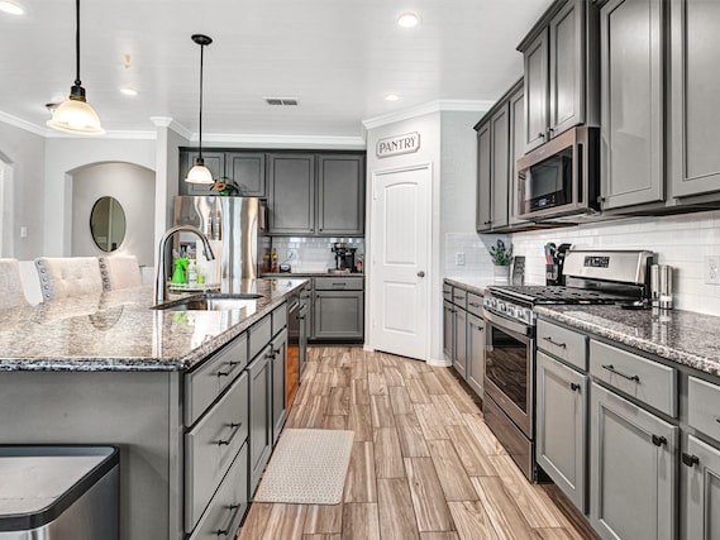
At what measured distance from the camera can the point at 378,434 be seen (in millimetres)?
2834

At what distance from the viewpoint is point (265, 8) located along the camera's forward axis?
9.65 ft

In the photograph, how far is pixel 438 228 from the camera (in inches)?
181

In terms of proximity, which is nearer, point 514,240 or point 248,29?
point 248,29

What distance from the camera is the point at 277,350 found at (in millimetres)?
2544

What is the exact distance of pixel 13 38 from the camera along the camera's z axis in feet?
11.4

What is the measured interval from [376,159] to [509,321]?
126 inches

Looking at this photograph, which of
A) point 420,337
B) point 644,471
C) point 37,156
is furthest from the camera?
point 37,156

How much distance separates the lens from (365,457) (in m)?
2.51

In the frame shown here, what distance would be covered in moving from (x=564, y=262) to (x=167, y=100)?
4.14m

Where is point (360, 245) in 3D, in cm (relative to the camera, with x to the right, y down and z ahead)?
(1, -32, 619)

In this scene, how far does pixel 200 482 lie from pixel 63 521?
0.39 metres

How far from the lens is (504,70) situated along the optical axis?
380 cm

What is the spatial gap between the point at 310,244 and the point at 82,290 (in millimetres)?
3422

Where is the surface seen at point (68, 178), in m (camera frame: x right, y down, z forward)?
(-3.73, -1.17, 6.04)

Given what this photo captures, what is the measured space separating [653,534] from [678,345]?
0.54 m

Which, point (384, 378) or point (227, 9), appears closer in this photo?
point (227, 9)

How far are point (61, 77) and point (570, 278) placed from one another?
4.63m

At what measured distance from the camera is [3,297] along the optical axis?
2181mm

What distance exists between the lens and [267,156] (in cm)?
594

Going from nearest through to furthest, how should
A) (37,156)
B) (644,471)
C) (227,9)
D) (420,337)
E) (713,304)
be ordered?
(644,471), (713,304), (227,9), (420,337), (37,156)

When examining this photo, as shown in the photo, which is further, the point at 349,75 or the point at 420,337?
the point at 420,337

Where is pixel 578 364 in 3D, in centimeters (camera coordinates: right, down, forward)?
(84, 36, 174)
